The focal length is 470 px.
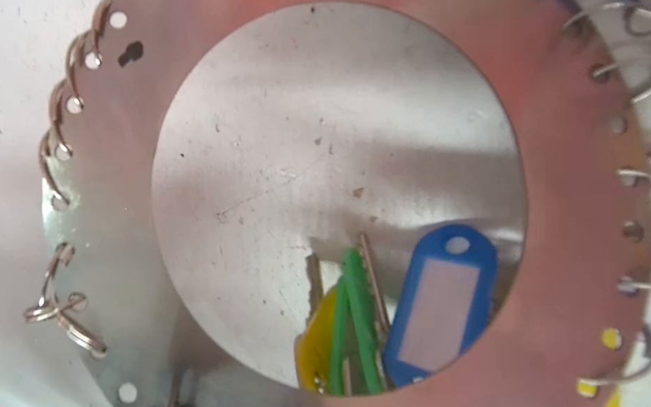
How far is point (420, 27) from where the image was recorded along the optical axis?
14.2cm

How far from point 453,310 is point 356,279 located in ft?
0.120

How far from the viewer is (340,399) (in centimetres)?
11.0

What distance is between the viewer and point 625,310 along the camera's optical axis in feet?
0.412

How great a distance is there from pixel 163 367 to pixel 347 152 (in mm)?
88

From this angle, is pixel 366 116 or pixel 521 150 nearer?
pixel 521 150

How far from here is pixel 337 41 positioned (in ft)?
0.487

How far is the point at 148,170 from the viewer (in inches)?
4.21

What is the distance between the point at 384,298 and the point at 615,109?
82 millimetres

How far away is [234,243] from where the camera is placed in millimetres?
190

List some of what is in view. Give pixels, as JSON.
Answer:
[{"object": "grey keyring", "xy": [569, 327]}]

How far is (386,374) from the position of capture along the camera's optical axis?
0.444 ft

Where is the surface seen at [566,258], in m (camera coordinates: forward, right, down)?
(0.125, 0.048, 0.010)

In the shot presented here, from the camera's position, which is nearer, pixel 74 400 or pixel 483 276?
pixel 483 276

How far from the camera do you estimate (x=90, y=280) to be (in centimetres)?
10.0

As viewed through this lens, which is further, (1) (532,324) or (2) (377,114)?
(2) (377,114)

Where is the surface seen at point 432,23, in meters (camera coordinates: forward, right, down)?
(0.124, 0.024, -0.041)

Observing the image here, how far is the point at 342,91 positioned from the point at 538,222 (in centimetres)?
6.1
